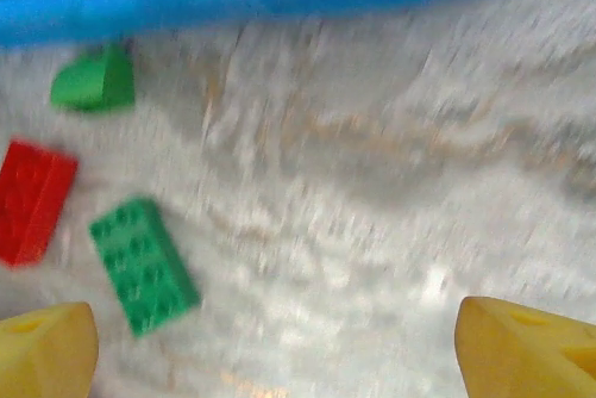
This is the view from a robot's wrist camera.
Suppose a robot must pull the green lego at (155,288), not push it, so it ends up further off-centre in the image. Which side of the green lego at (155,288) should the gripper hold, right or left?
left

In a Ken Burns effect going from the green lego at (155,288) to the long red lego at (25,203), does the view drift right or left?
left

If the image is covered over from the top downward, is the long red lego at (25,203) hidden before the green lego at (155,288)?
yes

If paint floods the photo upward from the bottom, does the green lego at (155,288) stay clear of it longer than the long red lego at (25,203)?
no

